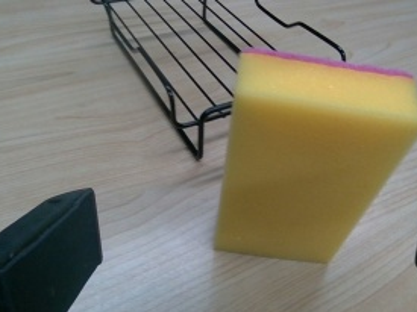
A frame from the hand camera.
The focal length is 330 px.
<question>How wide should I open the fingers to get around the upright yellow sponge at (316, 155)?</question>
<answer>I'd estimate 66 mm.</answer>
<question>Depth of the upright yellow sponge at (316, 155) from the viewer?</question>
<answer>About 129 mm.</answer>
